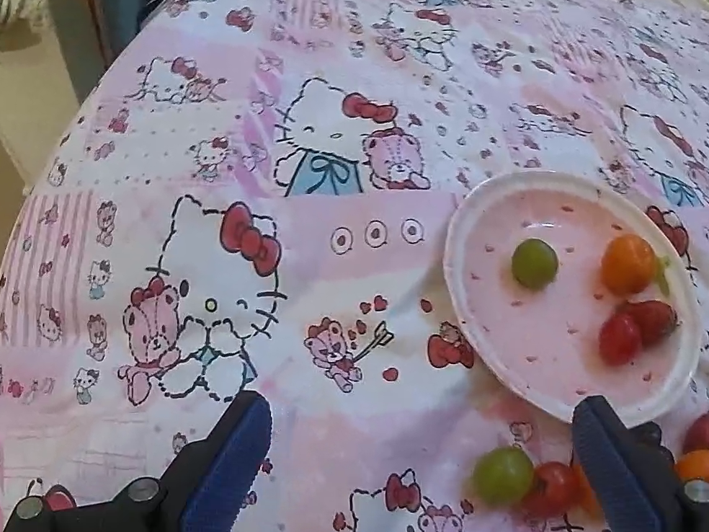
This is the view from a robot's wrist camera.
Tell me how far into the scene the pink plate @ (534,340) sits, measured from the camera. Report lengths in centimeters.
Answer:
Estimated at 27.6cm.
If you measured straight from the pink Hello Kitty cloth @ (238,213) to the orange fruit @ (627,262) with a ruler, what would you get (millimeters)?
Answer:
Approximately 261mm.
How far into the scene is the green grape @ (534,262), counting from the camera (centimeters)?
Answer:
I'd say 28.1cm.
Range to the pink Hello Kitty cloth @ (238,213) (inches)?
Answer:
The pink Hello Kitty cloth @ (238,213) sits about 10.1in away.
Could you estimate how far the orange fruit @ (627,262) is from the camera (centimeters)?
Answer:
Maybe 28.8cm.
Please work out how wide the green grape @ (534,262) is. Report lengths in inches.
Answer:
About 1.3in.
